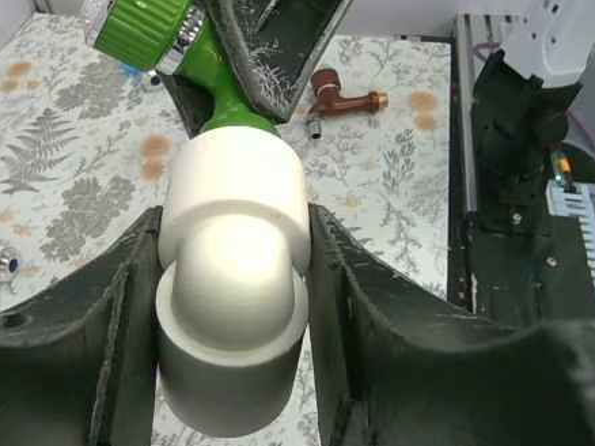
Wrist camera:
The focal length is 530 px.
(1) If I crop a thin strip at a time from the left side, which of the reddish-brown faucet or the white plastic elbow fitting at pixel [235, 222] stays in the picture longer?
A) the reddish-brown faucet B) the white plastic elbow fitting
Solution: A
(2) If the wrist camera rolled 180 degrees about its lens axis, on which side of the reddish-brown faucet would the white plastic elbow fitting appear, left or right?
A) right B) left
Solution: A
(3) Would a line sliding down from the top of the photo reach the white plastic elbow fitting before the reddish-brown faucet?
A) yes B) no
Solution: B
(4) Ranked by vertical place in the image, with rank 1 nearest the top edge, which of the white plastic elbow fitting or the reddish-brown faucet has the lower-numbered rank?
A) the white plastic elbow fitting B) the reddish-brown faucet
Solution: B
